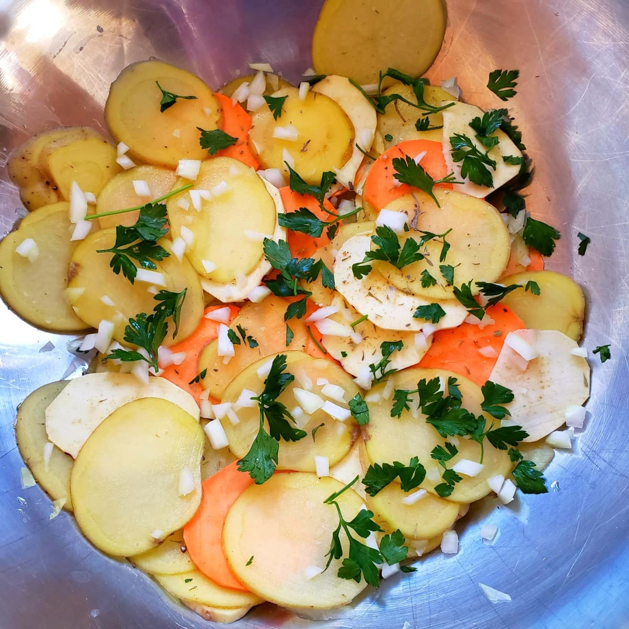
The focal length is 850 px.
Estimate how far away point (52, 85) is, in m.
0.37
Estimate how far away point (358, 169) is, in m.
0.37
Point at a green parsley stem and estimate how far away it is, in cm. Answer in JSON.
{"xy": [142, 205], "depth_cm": 35.2}
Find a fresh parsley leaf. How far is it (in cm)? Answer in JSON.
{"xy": [170, 98], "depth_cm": 35.2}
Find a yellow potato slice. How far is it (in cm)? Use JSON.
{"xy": [136, 475], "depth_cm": 33.3}
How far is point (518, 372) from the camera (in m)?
0.34
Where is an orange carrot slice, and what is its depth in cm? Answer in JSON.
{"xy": [213, 525], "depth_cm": 33.4}
